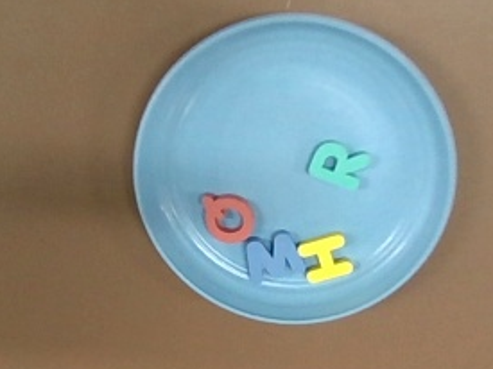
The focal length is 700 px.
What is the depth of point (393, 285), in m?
0.46
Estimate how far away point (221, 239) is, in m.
0.46
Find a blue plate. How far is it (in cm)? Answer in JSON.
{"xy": [278, 86], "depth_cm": 42.4}
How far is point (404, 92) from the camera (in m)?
0.42
